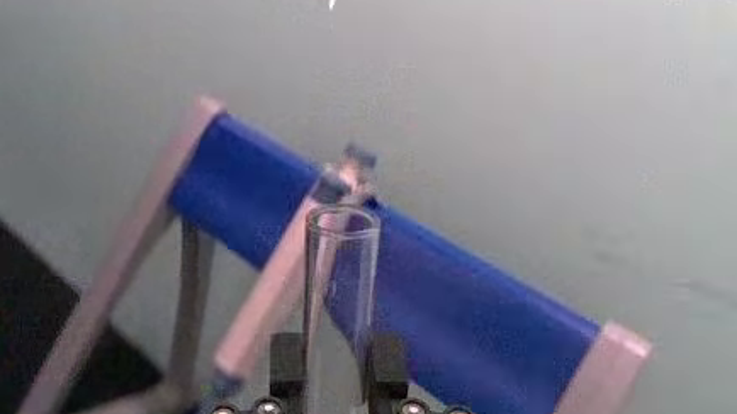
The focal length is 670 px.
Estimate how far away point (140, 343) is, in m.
0.629
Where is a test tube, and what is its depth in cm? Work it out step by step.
Pixel: (340, 391)
Endpoints: (304, 344), (367, 346)
Size in pixels = sqrt((367 - 304)^2 + (346 - 344)^2) = 63 px
Real size ≈ 1.4 cm
Distance from the camera = focal length * real size / size in pixels = 670 * 1.4 / 63 = 14.9 cm
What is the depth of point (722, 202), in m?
0.363
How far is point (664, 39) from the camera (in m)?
0.380
